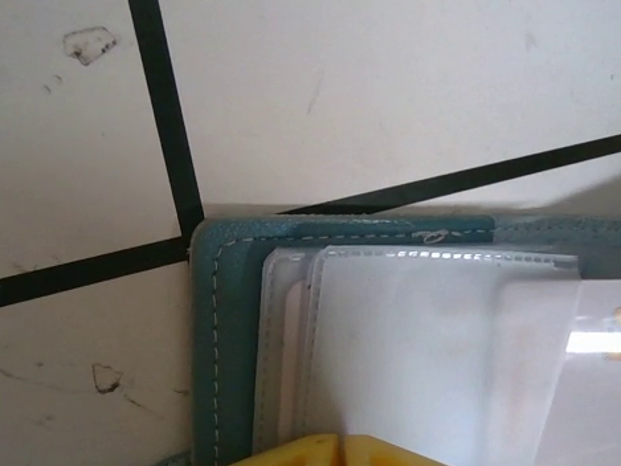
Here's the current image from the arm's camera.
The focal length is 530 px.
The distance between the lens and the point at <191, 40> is 76mm.
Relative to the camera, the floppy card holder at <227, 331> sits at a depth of 83mm.
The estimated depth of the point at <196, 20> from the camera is 76mm.
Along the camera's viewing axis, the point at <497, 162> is 102mm out.
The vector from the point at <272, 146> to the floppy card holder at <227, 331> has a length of 30mm.
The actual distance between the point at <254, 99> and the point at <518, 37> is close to 52mm.
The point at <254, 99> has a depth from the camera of 81mm.
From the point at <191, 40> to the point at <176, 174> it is 19mm.
